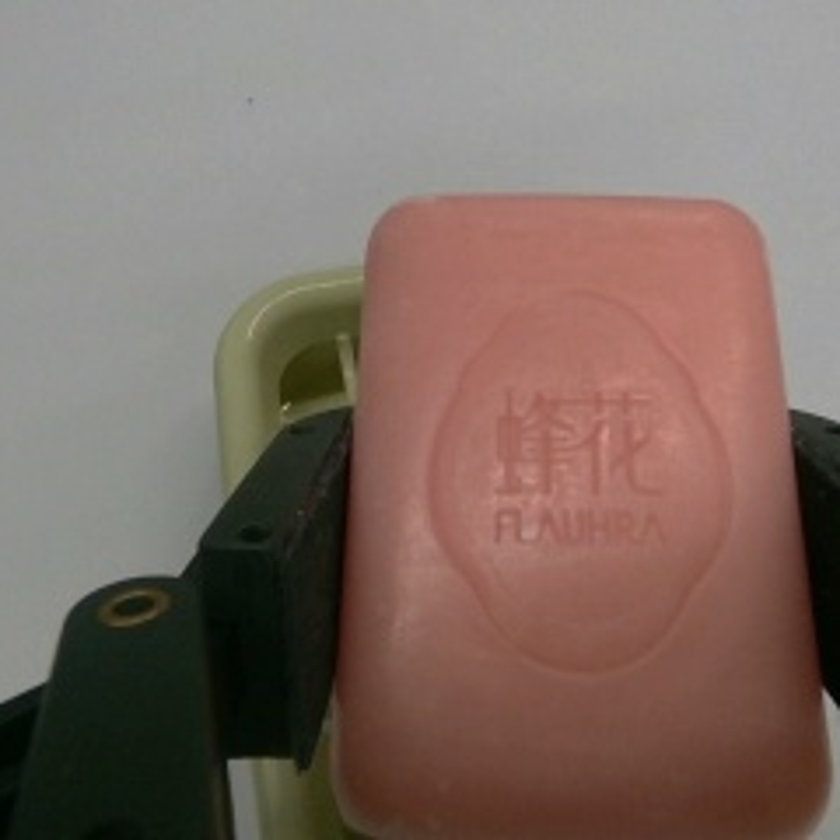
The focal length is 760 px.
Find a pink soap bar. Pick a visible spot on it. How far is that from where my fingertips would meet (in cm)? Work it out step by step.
Where the fingertips would meet: pixel (548, 463), depth ≈ 11.2 cm
Pink soap bar: pixel (579, 673), depth ≈ 7.4 cm
Ahead = object depth − fingertip depth = 7.4 − 11.2 = -3.8 cm
Right of the fingertips ≈ -0.1 cm
Down from the fingertips ≈ 1.8 cm
Total distance = √(ahead² + right² + down²) = √((-3.8)² + (-0.1)² + 1.8²) = 4.2 cm
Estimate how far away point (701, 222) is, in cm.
8.9
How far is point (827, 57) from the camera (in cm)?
23.4
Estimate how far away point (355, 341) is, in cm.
16.1
